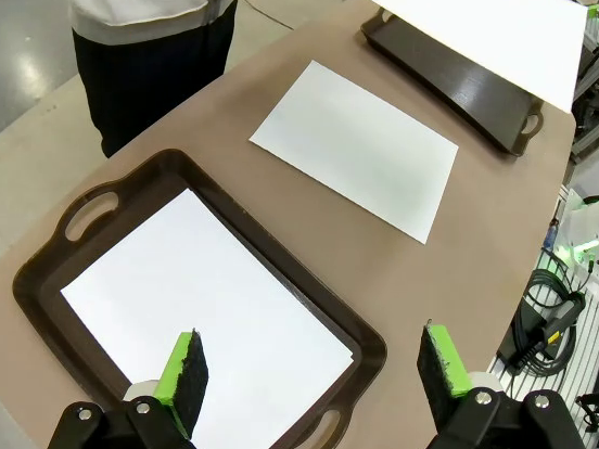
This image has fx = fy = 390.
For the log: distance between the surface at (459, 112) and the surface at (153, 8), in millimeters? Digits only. 554
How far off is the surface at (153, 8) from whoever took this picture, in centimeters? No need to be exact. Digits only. 47
